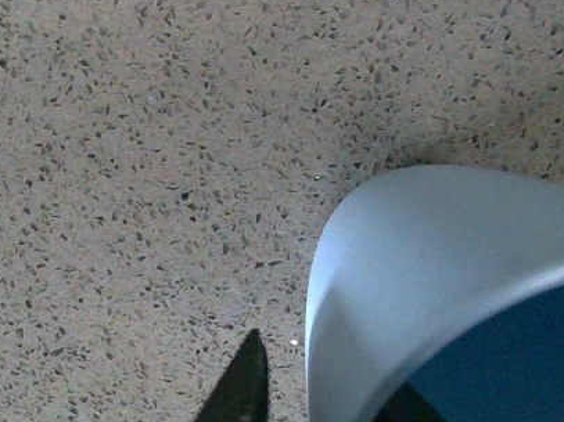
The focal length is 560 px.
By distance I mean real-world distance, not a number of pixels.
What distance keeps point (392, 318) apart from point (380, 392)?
13 millimetres

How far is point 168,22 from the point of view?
0.533 ft

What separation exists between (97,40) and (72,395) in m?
0.115

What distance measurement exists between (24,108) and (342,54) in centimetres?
9.8

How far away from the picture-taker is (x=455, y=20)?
16.3 centimetres

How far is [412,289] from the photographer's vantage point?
0.084m

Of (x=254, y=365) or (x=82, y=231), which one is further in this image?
(x=82, y=231)

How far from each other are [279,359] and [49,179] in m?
0.093

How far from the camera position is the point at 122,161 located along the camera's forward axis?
0.168 metres

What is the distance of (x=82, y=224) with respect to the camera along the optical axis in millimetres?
171

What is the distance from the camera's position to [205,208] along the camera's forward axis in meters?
0.170

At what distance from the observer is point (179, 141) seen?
0.548 ft

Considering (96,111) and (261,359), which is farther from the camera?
(96,111)

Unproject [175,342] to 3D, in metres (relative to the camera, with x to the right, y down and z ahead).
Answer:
(-0.035, 0.043, 0.177)

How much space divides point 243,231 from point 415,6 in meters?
0.082

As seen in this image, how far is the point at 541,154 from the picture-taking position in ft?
0.553

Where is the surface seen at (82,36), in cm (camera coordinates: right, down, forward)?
(-6.0, -5.2, 16.3)

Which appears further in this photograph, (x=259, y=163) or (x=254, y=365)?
(x=259, y=163)

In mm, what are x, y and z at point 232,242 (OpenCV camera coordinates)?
(-16, 10, 172)

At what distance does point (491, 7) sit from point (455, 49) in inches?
0.58

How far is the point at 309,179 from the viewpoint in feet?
0.555
